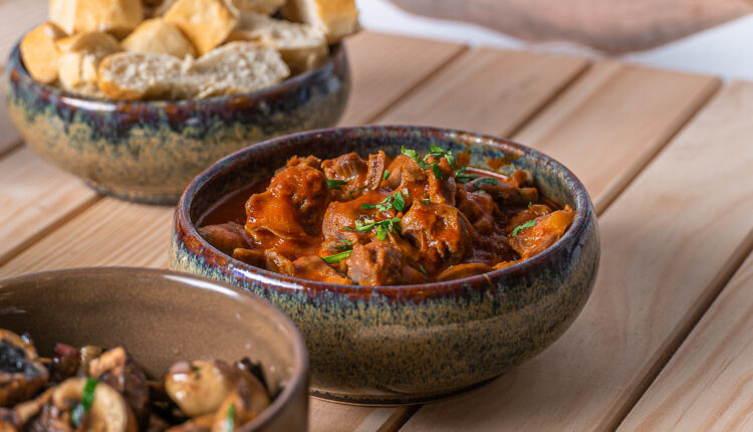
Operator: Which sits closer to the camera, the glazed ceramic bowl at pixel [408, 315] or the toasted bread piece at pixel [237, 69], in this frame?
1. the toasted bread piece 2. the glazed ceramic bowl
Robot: 2. the glazed ceramic bowl
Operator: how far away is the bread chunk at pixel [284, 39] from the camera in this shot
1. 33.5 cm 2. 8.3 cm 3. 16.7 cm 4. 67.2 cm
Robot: 4. 67.2 cm
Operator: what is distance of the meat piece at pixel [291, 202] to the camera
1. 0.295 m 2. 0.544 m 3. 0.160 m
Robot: 2. 0.544 m
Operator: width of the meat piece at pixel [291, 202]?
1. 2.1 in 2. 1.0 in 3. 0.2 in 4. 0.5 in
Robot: 2. 1.0 in
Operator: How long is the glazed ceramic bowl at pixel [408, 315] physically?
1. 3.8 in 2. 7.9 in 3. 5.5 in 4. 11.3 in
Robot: 3. 5.5 in
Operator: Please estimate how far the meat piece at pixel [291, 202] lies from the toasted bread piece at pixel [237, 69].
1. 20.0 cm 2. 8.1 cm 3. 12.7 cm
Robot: 3. 12.7 cm
